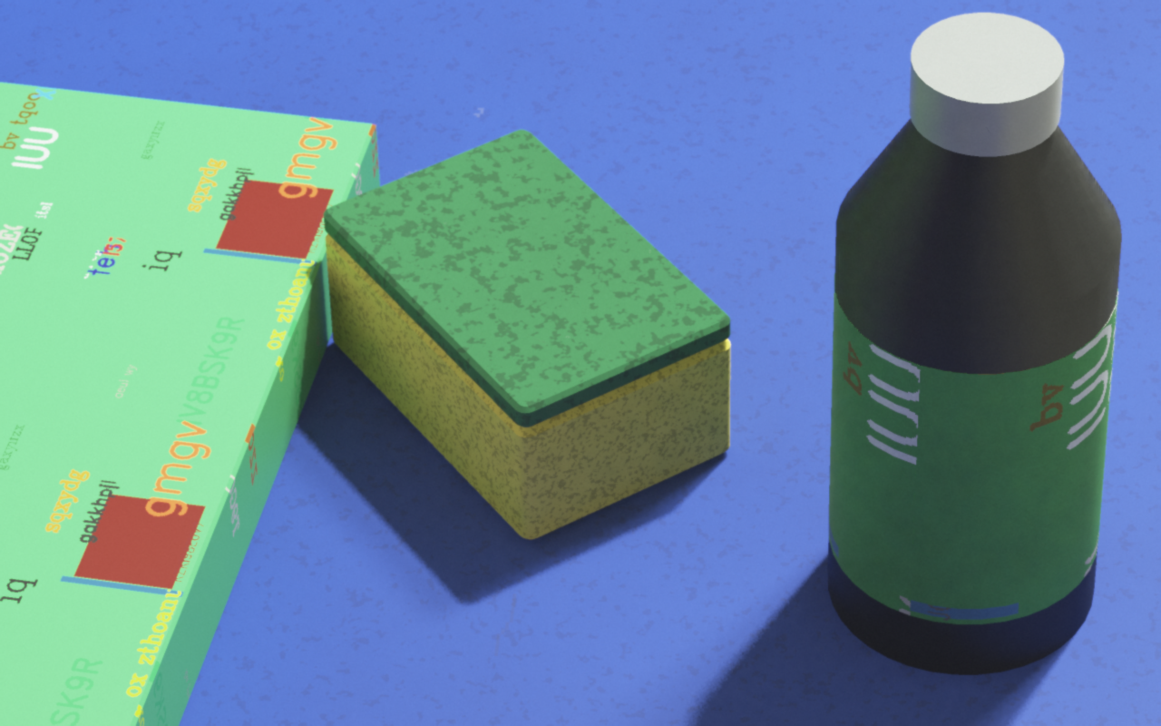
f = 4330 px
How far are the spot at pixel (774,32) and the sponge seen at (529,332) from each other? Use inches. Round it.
7
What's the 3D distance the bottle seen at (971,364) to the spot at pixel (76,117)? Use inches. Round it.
10
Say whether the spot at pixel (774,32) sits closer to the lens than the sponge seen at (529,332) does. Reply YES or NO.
NO.
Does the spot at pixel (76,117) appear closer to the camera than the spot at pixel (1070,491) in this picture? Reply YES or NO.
NO.
